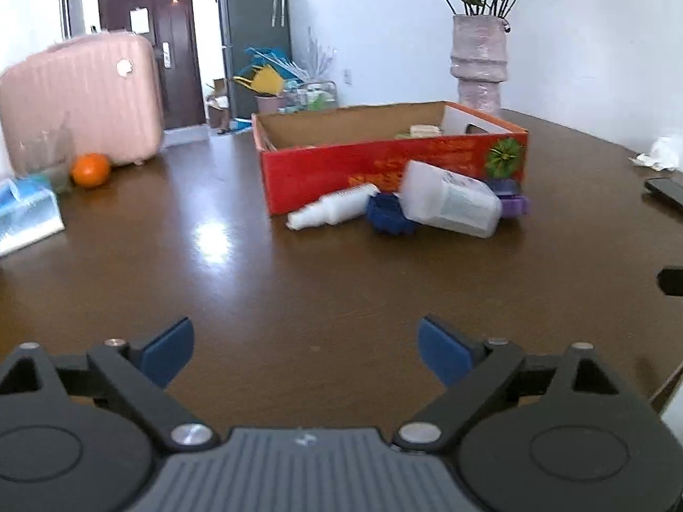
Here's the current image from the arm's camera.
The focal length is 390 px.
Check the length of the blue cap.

approx. 1.9 inches

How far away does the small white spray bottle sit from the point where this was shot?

approx. 14.8 inches

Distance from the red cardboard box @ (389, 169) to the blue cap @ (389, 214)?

approx. 3.3 inches

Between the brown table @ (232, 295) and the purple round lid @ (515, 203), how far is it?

approx. 10.8 inches

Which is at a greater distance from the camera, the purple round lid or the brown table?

the purple round lid

